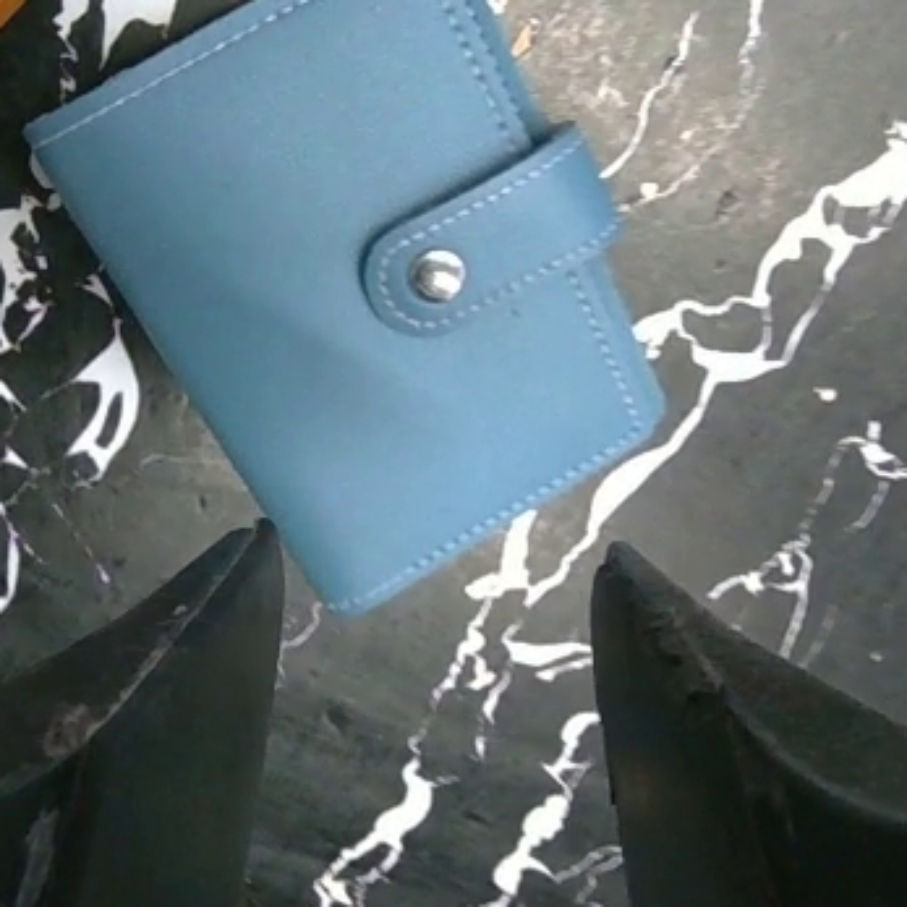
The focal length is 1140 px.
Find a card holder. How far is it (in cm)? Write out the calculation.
Pixel: (338, 207)
Edge pixels: (226, 17), (533, 506)
Size in the image = sqrt((533 - 226)^2 + (506 - 17)^2) = 577 px
Actual size ≈ 10.2 cm
Distance from the camera = focal length * actual size / size in the image = 1140 * 10.2 / 577 = 20.2 cm
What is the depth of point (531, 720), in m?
0.254
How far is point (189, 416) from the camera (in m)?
0.213
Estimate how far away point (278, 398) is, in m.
0.199
